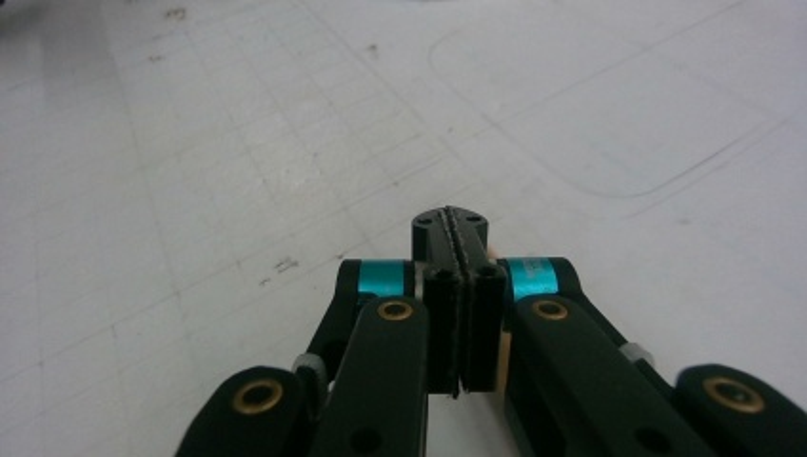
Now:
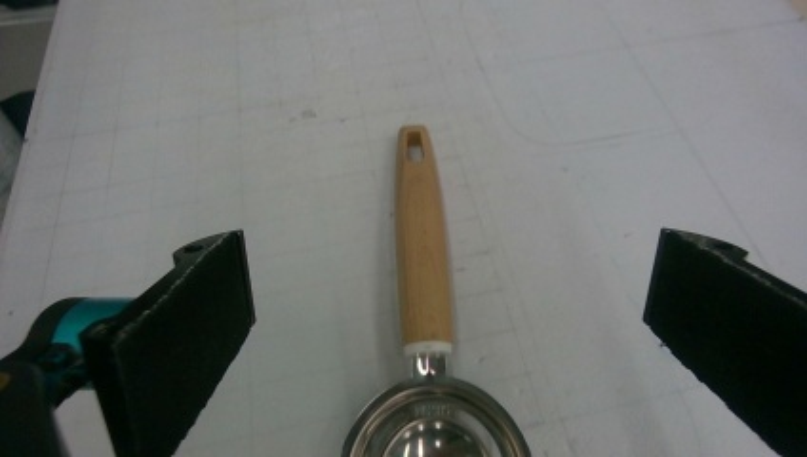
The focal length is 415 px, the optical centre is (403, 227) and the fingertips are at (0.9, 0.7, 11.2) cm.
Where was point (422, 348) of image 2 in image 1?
out of view
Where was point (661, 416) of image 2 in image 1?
out of view
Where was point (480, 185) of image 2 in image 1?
[589, 285]
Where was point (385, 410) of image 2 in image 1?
out of view
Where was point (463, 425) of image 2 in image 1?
out of view
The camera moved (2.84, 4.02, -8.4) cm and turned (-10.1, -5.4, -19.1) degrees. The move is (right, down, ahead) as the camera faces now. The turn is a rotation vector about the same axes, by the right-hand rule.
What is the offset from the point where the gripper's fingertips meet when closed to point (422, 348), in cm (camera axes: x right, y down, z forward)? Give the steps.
In image 1: out of view, so can't triangulate
Estimated depth ≈ 16.8 cm
Right of the camera = (x - centre x) · depth / focal length = (422 - 403) · 16.8 / 415 = 0.8 cm
Down from the camera = (y - centre y) · depth / focal length = (348 - 227) · 16.8 / 415 = 4.9 cm
From the fingertips = (right, down, depth) - fingertips = (0.8, 4.9, 16.8) - (0.9, 0.7, 11.2) = (-0.1, 4.2, 5.6) cm
Between the fingers? no
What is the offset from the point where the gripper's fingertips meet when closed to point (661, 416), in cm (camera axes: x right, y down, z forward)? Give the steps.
In image 1: out of view, so can't triangulate
Estimated depth ≈ 17.0 cm
Right of the camera = (x - centre x) · depth / focal length = (661 - 403) · 17.0 / 415 = 10.6 cm
Down from the camera = (y - centre y) · depth / focal length = (416 - 227) · 17.0 / 415 = 7.7 cm
From the fingertips = (right, down, depth) - fingertips = (10.6, 7.7, 17.0) - (0.9, 0.7, 11.2) = (9.7, 7.0, 5.8) cm
Between the fingers? no
